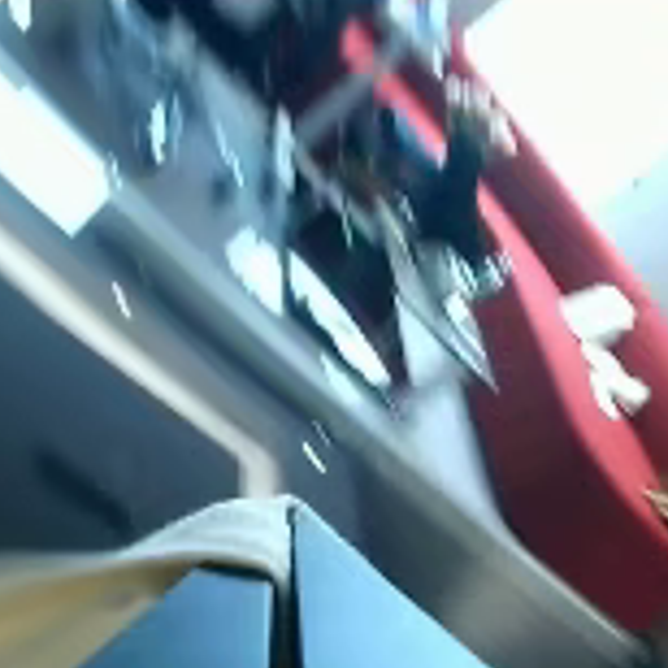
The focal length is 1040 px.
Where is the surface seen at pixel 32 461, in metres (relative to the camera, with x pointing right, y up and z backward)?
(-0.213, -0.091, -0.725)

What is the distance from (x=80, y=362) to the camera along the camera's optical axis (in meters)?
0.856

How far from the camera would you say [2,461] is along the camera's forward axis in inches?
27.53

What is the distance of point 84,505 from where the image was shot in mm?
737

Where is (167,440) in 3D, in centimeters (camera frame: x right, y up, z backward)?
(-14.2, -9.1, -88.2)

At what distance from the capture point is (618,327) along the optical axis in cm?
264.0

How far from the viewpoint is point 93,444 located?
79.2 cm

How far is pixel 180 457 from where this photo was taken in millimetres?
879

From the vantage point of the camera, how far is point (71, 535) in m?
0.707

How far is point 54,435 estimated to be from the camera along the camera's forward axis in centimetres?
76.2

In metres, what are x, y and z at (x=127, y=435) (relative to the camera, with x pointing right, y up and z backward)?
(-0.167, -0.083, -0.838)

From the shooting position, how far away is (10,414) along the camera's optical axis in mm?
740
